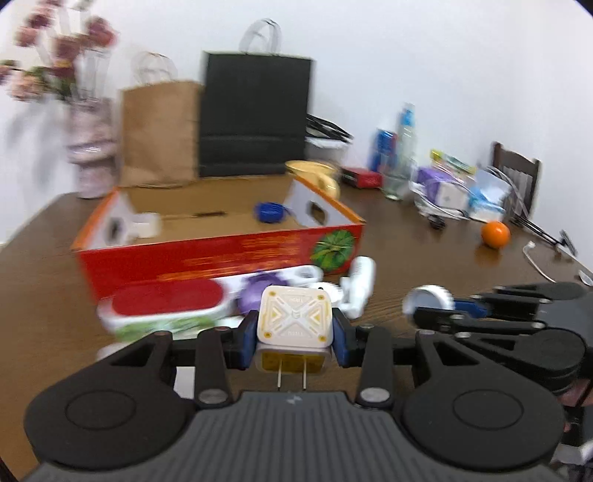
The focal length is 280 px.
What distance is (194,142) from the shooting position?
0.59 meters

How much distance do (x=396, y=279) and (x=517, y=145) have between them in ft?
3.98

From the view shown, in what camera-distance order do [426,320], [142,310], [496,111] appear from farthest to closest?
[496,111] > [142,310] > [426,320]

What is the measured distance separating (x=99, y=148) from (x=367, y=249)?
2.026 ft

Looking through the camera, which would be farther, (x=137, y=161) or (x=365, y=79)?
(x=365, y=79)

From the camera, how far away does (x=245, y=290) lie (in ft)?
0.86

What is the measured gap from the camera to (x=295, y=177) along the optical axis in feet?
1.68

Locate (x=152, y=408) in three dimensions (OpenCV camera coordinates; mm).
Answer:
(-33, 37, 50)

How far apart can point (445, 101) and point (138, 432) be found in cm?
106.6

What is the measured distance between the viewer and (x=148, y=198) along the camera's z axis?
1.400 ft

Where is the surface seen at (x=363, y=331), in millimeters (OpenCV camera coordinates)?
(28, 34, 106)

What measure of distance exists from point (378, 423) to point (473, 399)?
26mm

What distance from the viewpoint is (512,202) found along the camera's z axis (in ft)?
2.78

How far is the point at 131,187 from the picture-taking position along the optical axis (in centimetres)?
40.7

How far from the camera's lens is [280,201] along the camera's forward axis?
20.67 inches

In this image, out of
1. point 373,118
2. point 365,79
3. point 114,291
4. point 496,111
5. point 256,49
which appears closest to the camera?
point 114,291

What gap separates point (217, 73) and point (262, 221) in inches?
13.95

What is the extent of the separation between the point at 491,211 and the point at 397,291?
51.6cm

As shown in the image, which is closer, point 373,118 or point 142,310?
point 142,310

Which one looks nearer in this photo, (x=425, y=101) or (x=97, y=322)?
(x=97, y=322)

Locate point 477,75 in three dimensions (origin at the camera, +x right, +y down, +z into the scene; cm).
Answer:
(69.4, -65.4, 73.1)

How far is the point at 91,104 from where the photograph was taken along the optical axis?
0.43 m

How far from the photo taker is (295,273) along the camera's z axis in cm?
31.4
